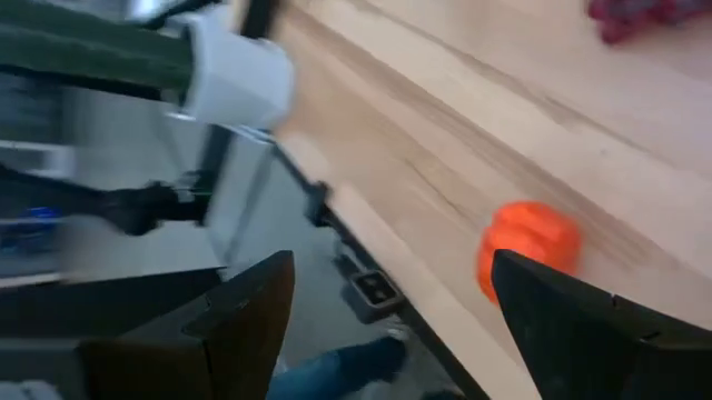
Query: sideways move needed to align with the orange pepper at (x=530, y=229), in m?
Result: 0.10 meters to the right
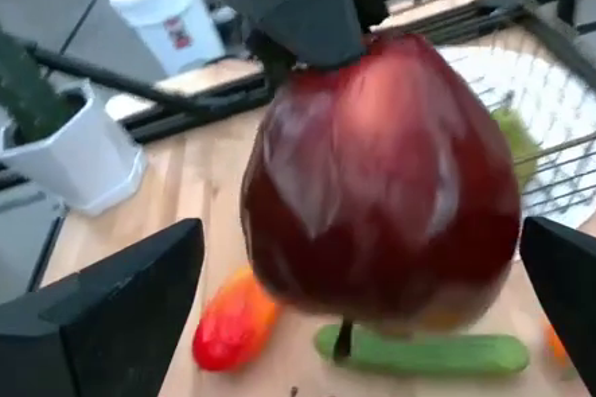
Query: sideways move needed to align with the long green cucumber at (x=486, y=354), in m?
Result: 0.11 meters to the right
